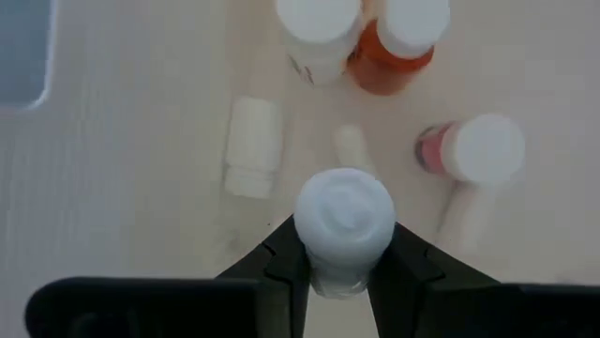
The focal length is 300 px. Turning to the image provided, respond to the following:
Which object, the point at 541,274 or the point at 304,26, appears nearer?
the point at 304,26

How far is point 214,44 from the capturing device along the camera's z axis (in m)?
0.256

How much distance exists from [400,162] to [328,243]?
186mm

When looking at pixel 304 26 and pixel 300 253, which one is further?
pixel 304 26

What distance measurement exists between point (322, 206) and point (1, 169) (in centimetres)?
33.5

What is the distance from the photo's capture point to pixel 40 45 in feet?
0.864

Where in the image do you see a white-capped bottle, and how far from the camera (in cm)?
(317, 34), 16.1 cm

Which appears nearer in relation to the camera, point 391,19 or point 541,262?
point 391,19

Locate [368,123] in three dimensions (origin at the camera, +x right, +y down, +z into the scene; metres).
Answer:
(0.053, -0.039, 0.244)

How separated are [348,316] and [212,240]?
0.130 metres

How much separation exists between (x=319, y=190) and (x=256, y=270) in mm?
26

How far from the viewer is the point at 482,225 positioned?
0.239 meters

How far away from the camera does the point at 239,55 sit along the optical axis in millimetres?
253

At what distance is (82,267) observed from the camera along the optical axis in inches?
10.54

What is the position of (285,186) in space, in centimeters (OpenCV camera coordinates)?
(-1.4, 1.2, 25.4)

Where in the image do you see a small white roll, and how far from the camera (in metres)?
(344, 221), 0.075 metres

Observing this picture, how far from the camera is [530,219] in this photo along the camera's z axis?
24.0 cm

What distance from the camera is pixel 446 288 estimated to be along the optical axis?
0.181 ft

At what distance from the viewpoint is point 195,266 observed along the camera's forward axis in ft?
0.849
